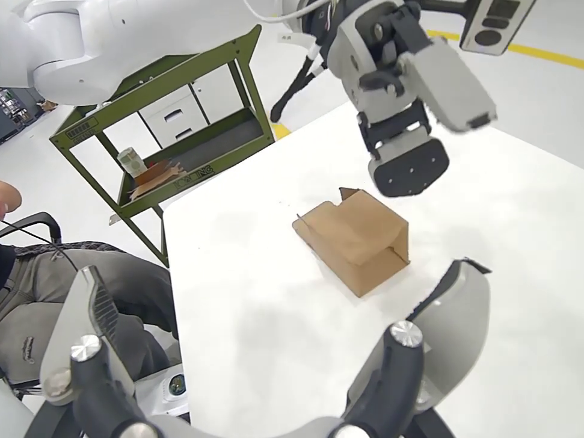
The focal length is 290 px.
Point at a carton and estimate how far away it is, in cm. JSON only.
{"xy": [358, 237], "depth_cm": 33.0}
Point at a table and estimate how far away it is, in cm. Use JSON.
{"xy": [533, 302], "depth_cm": 27.7}
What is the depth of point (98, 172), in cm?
251.8
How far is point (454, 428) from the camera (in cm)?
24.7
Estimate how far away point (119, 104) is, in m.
0.837
